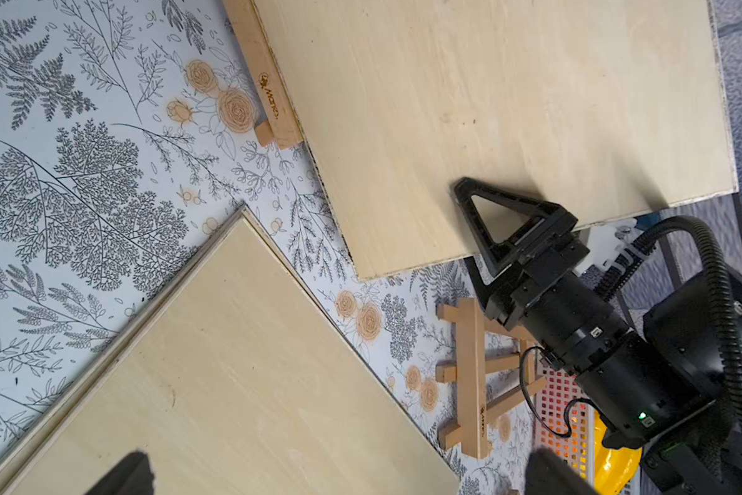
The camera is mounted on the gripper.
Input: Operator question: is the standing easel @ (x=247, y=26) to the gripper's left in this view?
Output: Yes.
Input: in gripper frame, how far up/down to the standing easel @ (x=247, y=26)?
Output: 2.8 in up.
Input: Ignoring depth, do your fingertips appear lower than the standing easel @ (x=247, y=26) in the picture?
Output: Yes.
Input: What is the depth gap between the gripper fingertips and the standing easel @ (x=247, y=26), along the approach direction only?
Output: 12.8 in.
